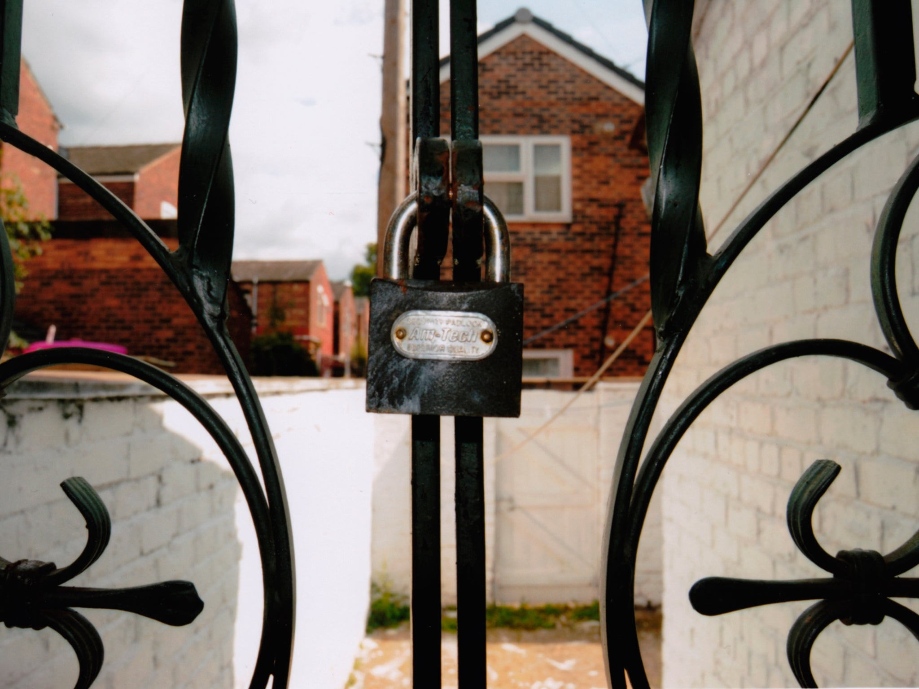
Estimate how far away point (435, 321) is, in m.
0.399
